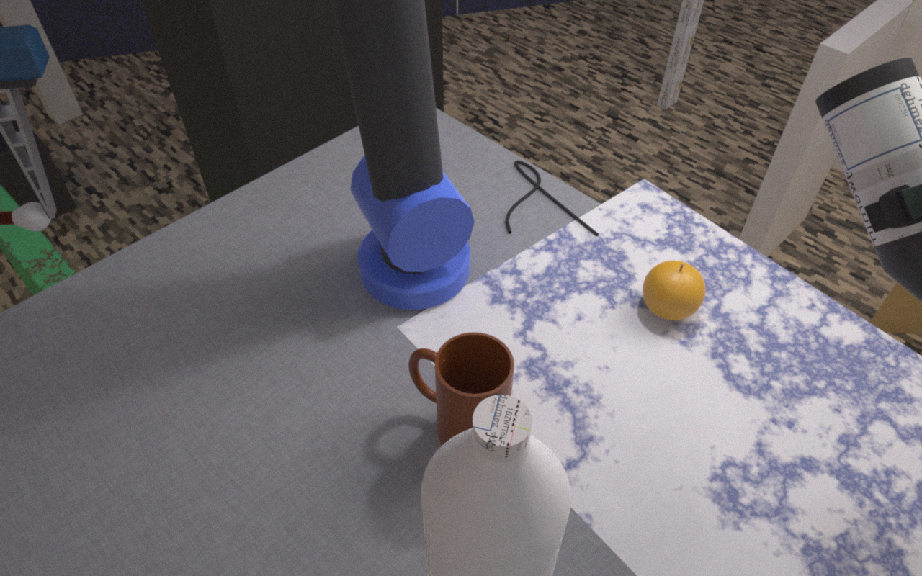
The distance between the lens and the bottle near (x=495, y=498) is 36.0 cm.
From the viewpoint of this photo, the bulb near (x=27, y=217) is 56.8 cm away.
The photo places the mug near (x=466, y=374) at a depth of 67.8 cm.
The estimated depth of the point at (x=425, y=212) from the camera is 70.8 cm.
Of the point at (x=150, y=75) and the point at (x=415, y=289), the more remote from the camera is the point at (x=150, y=75).
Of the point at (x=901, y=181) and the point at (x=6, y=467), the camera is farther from the point at (x=6, y=467).
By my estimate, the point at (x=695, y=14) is 249.3 cm from the camera.
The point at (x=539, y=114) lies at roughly 273.7 cm from the camera.
